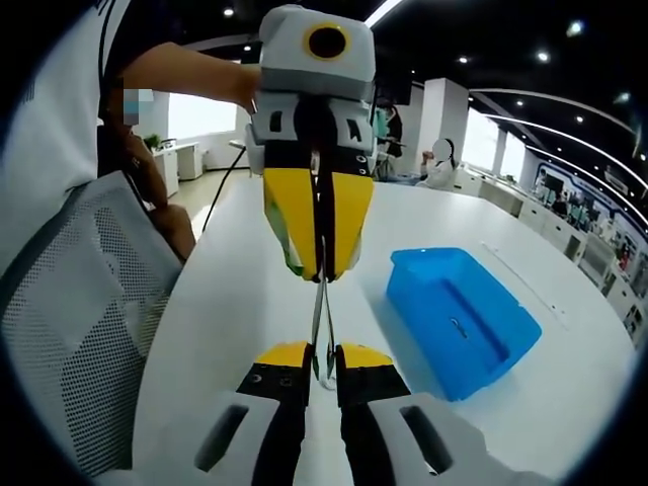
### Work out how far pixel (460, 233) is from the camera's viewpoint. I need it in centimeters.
43.4 cm

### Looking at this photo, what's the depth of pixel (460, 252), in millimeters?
247 mm

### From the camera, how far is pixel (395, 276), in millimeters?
222 mm

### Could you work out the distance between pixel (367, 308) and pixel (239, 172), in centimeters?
402.5 cm

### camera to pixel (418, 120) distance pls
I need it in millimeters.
3700 mm

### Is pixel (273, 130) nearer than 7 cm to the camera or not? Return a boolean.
false

